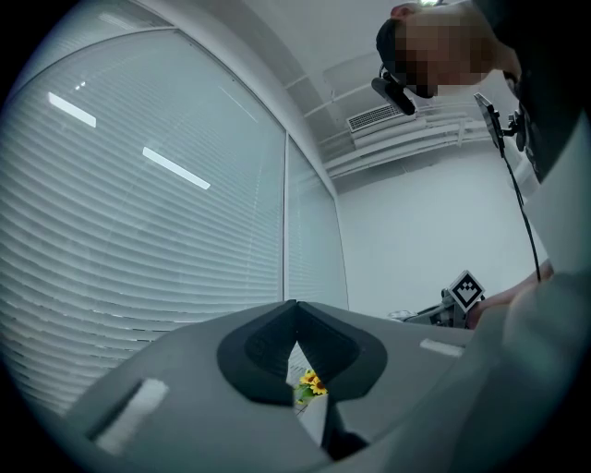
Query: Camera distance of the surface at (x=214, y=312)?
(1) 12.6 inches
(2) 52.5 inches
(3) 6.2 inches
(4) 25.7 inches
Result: 1
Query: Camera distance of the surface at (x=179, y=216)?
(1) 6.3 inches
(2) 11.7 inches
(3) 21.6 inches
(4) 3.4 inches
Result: 2
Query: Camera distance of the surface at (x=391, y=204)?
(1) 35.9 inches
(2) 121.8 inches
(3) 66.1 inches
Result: 3
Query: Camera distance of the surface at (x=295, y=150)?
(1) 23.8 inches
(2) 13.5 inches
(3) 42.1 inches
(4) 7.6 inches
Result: 3
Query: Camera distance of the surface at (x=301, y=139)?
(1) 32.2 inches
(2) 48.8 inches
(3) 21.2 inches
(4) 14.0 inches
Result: 2
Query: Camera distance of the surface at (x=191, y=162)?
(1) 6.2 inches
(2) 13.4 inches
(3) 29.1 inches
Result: 2
